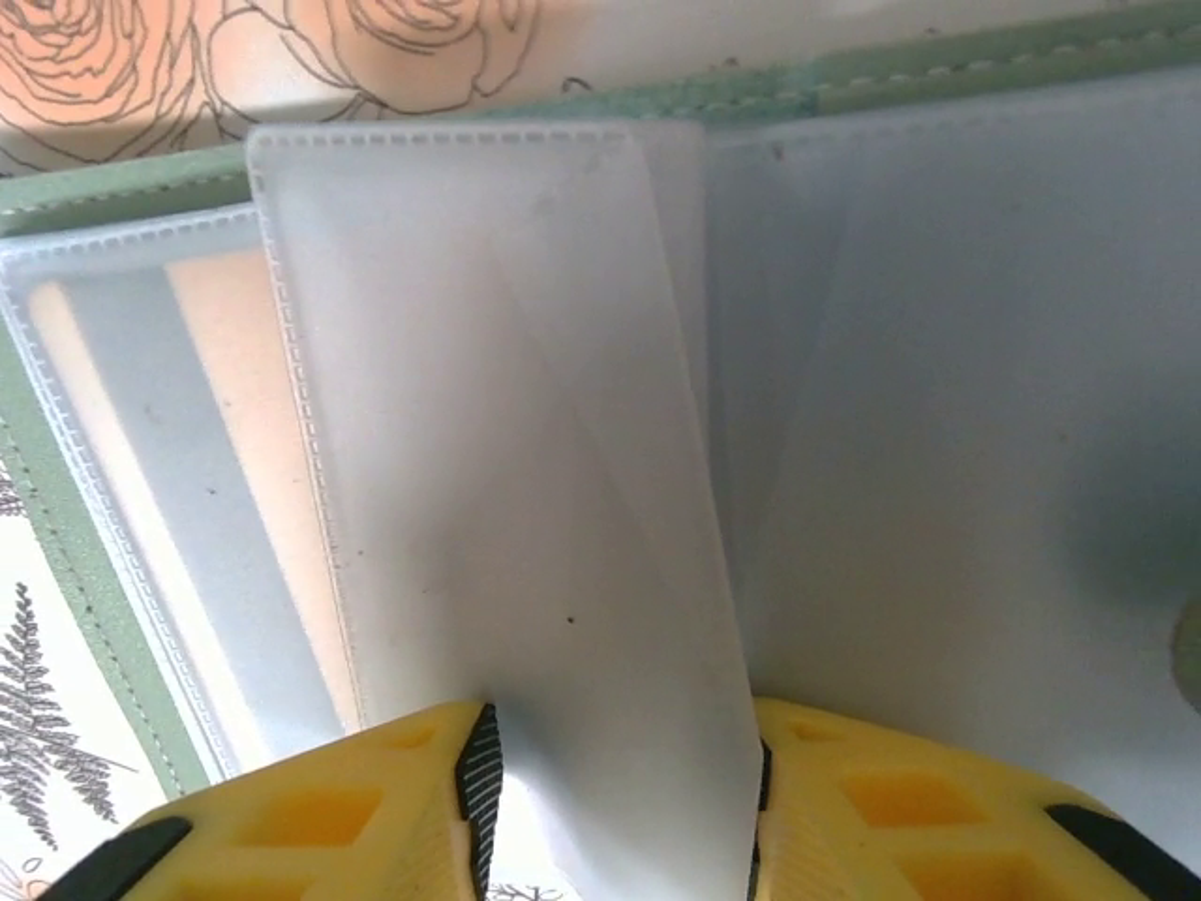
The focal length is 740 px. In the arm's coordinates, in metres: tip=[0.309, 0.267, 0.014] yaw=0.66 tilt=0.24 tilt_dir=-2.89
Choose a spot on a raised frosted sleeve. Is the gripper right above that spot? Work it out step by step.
Raised frosted sleeve: pixel (505, 415)
Spot straight below the gripper: (615, 729)
Error right in the picture ≈ -0.012 m
Error up in the picture ≈ 0.041 m
Picture right, in the arm's axes = (cos(yaw), sin(yaw)) = (cos(0.66), sin(0.66)) = (0.790, 0.613)
Picture up, in the arm's axes = (-sin(yaw), cos(yaw)) = (-0.613, 0.790)
Move = error right × picture right + error up × picture up = -0.012 × (0.790, 0.613) + 0.041 × (-0.613, 0.790) = (-0.035, 0.025) m
Target = tip + move = (0.309, 0.267) + (-0.035, 0.025) = (0.274, 0.292) m
Distance to move = √((-0.035)² + 0.025²) = 0.043 m
Lined up (within 0.02 m)? 0.043 ≥ 0.02, so no
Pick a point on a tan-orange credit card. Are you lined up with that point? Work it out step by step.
Tan-orange credit card: pixel (256, 488)
Spot straight below the gripper: (615, 729)
Error right in the picture ≈ -0.049 m
Error up in the picture ≈ 0.028 m
Picture right, in the arm's axes = (cos(yaw), sin(yaw)) = (cos(0.66), sin(0.66)) = (0.790, 0.613)
Picture up, in the arm's axes = (-sin(yaw), cos(yaw)) = (-0.613, 0.790)
Move = error right × picture right + error up × picture up = -0.049 × (0.790, 0.613) + 0.028 × (-0.613, 0.790) = (-0.056, -0.008) m
Target = tip + move = (0.309, 0.267) + (-0.056, -0.008) = (0.253, 0.259) m
Distance to move = √((-0.056)² + (-0.008)²) = 0.057 m
Lined up (within 0.02 m)? 0.057 ≥ 0.02, so no
